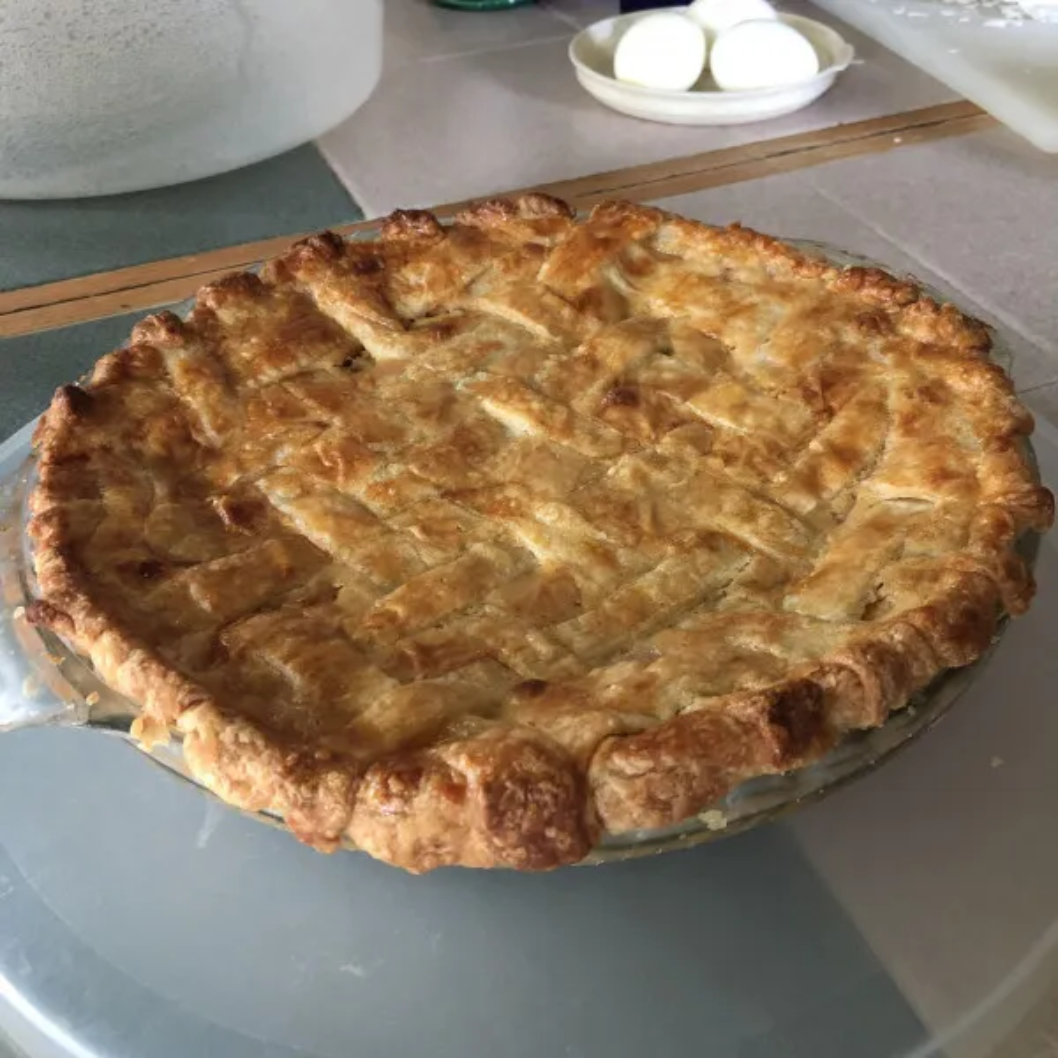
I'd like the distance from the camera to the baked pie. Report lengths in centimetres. Around 57.4 centimetres.
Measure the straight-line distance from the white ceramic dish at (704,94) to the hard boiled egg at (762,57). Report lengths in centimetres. Around 3.2 centimetres.
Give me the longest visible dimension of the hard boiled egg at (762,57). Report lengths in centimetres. Around 4.8 centimetres.
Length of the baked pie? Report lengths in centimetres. Around 28.8 centimetres.
